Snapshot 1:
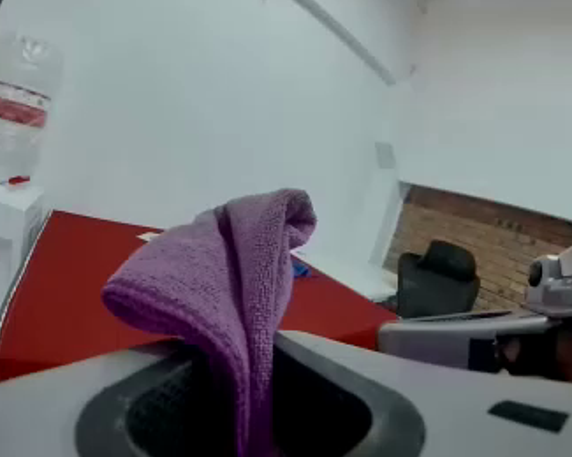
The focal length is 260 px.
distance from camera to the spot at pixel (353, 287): 129.2 centimetres
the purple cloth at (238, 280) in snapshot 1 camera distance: 9.8 centimetres
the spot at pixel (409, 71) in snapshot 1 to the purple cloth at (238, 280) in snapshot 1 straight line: 252.9 centimetres
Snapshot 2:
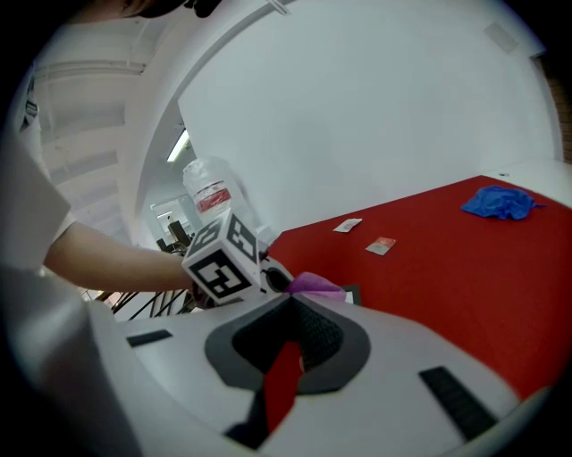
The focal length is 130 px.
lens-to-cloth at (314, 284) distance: 21.4 centimetres
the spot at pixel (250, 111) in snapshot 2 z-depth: 58.6 centimetres
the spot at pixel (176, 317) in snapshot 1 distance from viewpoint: 7.6 centimetres
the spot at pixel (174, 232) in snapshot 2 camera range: 148.7 centimetres
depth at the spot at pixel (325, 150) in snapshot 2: 56.2 centimetres
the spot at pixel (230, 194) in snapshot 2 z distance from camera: 62.8 centimetres
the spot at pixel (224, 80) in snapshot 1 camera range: 107.8 centimetres
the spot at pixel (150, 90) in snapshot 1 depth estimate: 88.8 centimetres
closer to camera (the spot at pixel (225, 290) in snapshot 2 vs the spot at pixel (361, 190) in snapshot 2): the spot at pixel (225, 290) in snapshot 2
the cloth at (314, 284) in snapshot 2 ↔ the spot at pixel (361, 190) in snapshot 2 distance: 54.2 centimetres
